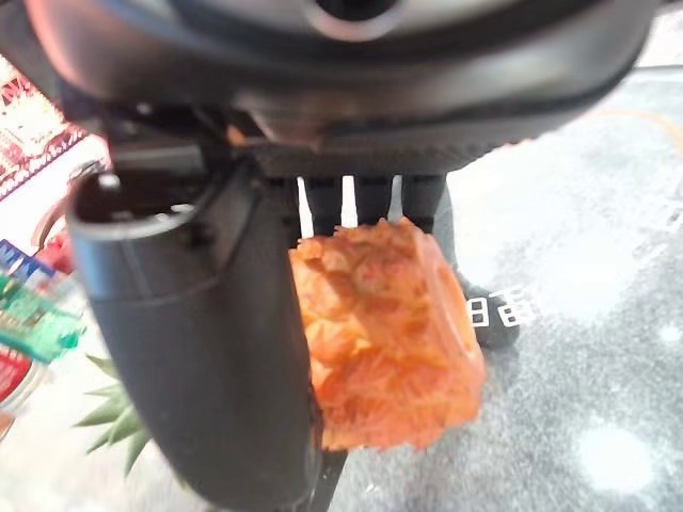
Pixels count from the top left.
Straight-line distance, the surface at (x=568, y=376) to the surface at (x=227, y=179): 46.4 centimeters.
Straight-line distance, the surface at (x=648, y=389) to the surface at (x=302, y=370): 44.8 centimeters.
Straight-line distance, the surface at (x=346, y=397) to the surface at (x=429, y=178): 8.3 centimeters.
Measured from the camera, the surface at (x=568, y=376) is 38.5 centimeters away.
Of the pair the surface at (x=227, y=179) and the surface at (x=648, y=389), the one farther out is the surface at (x=648, y=389).
